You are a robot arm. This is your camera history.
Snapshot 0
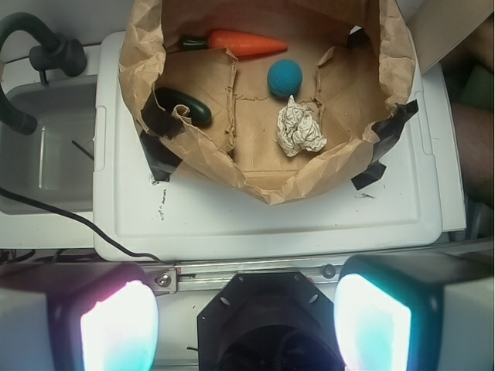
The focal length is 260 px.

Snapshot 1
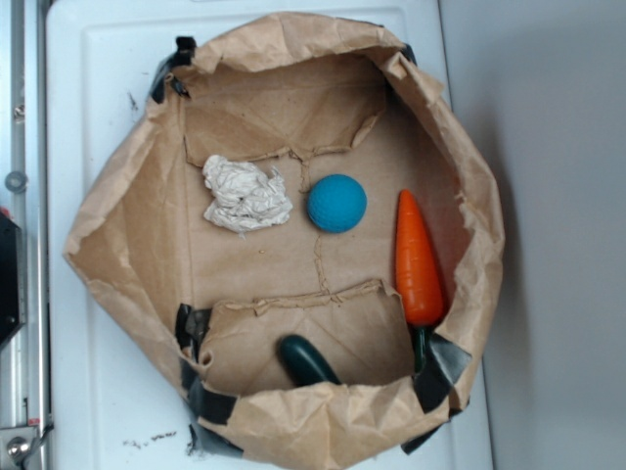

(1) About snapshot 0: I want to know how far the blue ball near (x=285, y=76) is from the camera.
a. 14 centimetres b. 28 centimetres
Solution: b.
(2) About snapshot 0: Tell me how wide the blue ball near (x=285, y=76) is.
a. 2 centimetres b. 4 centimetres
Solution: b.
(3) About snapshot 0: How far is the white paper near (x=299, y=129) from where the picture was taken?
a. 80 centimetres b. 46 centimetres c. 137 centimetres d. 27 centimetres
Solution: d.
